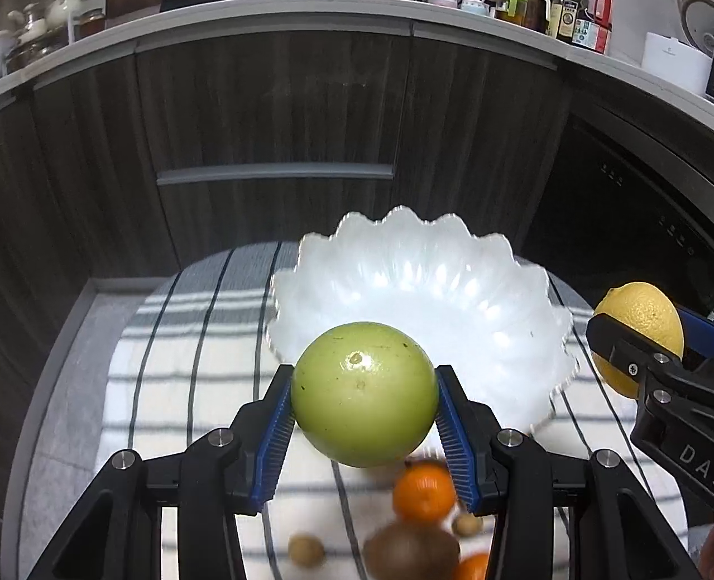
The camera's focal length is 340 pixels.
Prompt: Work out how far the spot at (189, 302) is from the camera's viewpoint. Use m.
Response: 0.364 meters.

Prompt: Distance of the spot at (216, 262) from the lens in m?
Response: Roughly 0.415 meters.

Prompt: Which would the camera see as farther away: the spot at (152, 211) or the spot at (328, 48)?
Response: The spot at (152, 211) is further away.

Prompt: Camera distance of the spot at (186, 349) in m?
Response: 0.317 meters, roughly.

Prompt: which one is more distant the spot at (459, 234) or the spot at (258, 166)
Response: The spot at (258, 166) lies farther out.

